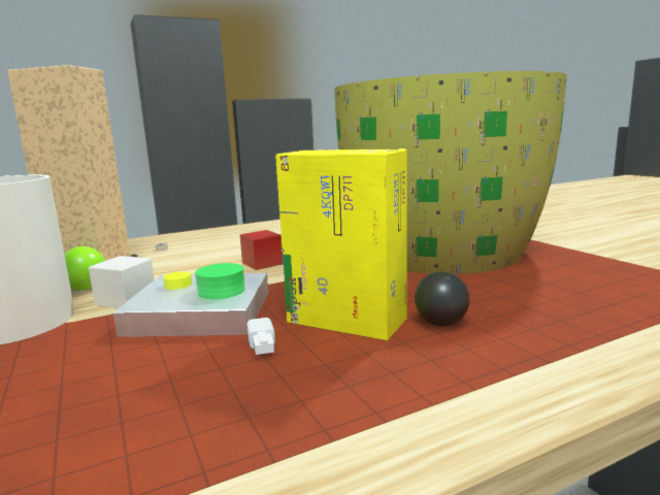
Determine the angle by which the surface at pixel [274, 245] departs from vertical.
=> approx. 0°
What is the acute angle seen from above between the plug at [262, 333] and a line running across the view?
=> approx. 76°
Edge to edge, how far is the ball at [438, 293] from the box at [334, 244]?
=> approx. 0.6 cm
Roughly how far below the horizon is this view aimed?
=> approx. 14°
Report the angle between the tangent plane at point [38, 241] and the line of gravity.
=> approx. 0°
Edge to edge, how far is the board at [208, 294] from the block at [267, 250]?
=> approx. 7.1 cm
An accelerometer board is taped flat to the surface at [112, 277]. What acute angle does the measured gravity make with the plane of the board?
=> approx. 0°
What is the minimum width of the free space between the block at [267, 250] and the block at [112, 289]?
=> approx. 10.3 cm
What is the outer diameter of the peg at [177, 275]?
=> approx. 2.2 cm
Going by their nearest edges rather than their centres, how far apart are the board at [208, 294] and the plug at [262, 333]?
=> approx. 0.6 cm
